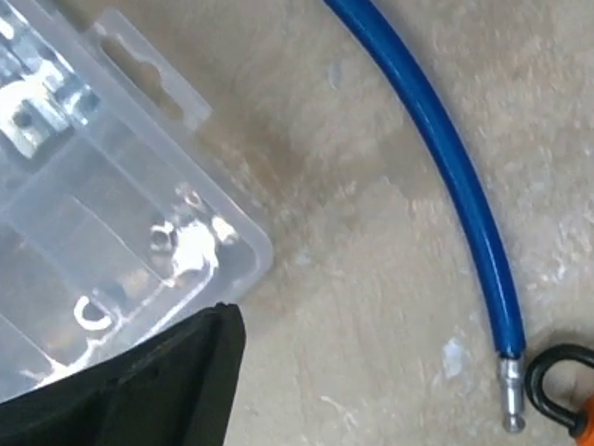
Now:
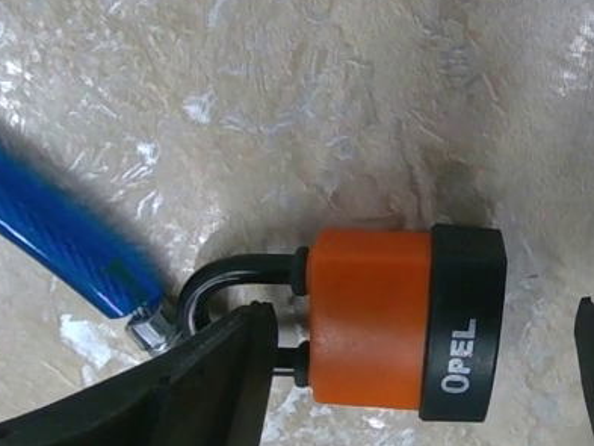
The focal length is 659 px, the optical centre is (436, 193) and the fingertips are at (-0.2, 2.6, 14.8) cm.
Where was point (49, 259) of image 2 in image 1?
[485, 275]
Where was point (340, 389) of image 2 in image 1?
out of view
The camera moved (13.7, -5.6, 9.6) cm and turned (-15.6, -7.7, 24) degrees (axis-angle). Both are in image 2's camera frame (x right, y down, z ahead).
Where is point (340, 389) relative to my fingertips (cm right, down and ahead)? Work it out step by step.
Match in image 1: out of view, so can't triangulate
Depth ~ 14.8 cm
Right of the camera = (x - centre x) * depth / focal length = (340 - 436) * 14.8 / 659 = -2.2 cm
Down from the camera = (y - centre y) * depth / focal length = (389 - 193) * 14.8 / 659 = 4.4 cm
From the fingertips = (right, down, depth) - fingertips = (-2.2, 4.4, 14.8) - (-0.2, 2.6, 14.8) = (-2.0, 1.8, 0.0) cm
Between the fingers? maybe
